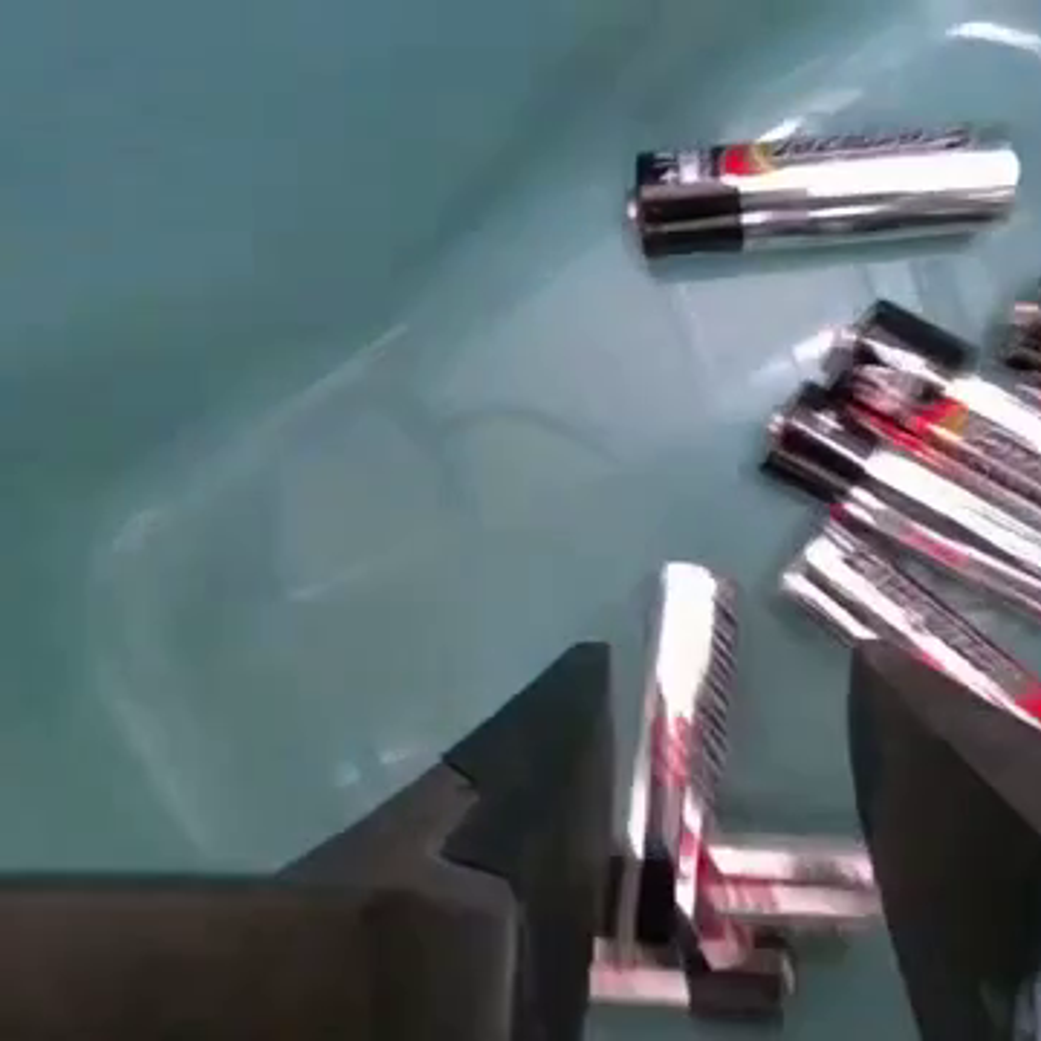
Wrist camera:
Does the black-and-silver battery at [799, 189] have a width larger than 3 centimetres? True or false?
False.

